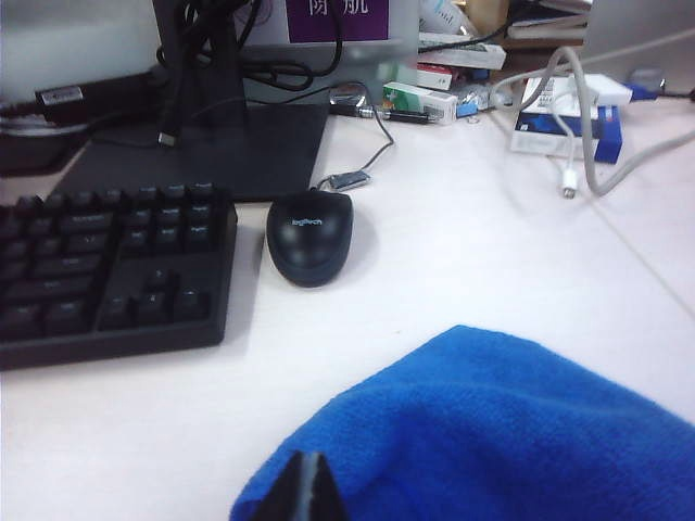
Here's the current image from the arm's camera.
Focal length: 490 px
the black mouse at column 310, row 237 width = 2 inches
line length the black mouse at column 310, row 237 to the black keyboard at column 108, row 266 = 5 inches
